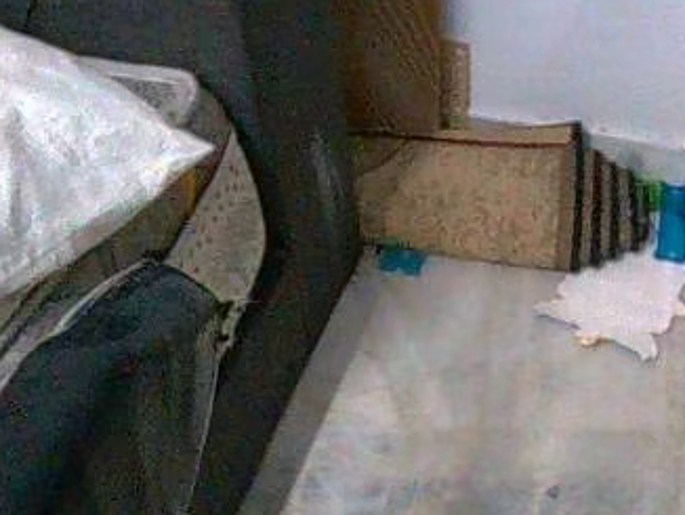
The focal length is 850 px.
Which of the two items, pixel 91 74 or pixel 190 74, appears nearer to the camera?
pixel 91 74

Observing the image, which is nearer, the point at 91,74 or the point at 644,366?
the point at 91,74

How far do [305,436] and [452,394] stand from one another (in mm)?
174

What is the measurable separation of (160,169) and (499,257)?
0.598 meters

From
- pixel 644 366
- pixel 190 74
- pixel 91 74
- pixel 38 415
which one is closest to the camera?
pixel 38 415

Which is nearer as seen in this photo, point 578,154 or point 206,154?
point 206,154

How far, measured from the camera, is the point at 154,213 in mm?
690

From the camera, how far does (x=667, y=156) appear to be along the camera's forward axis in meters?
1.113

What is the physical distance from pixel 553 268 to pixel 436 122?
26.5cm

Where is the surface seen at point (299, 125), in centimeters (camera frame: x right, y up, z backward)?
(-4.2, 13.3, -87.4)

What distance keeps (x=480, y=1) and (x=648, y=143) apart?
292 mm

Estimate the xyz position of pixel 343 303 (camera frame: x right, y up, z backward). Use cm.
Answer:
(0.2, -5.9, -109.6)

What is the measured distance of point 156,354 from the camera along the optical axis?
80mm

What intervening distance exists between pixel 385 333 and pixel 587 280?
263 millimetres

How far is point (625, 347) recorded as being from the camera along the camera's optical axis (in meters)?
0.990

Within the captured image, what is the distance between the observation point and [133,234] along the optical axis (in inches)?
26.53

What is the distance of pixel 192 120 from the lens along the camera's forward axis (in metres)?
0.743

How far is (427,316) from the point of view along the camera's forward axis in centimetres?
106.5

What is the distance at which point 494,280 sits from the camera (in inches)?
43.02

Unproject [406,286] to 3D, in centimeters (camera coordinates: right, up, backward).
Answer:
(8.3, -3.8, -110.2)

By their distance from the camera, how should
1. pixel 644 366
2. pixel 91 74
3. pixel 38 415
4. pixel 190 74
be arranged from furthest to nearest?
1. pixel 644 366
2. pixel 190 74
3. pixel 91 74
4. pixel 38 415

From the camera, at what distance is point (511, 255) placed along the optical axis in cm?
107.7

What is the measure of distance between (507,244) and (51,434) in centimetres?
103.4
